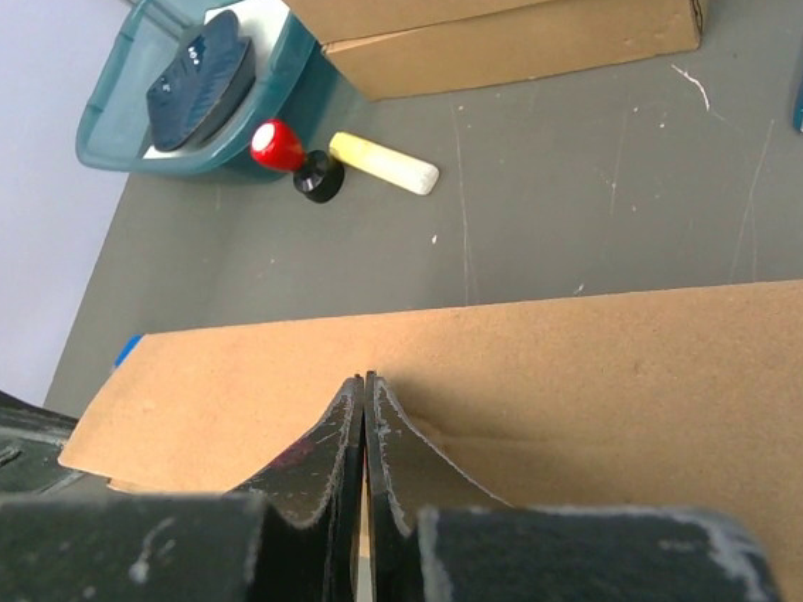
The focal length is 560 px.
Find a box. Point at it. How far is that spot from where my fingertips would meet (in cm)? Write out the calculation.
Where the fingertips would meet: at (367, 389), depth ≈ 14.9 cm
Box: at (640, 19), depth ≈ 31.1 cm
Ahead = object depth - fingertip depth = 31.1 - 14.9 = 16.2 cm
Right of the fingertips ≈ 15.1 cm
Down from the fingertips ≈ -18.7 cm
Total distance = sqrt(ahead^2 + right^2 + down^2) = sqrt(16.2^2 + 15.1^2 + (-18.7)^2) = 29.0 cm
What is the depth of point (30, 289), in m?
0.697
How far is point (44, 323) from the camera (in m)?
0.713
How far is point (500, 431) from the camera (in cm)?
12.5
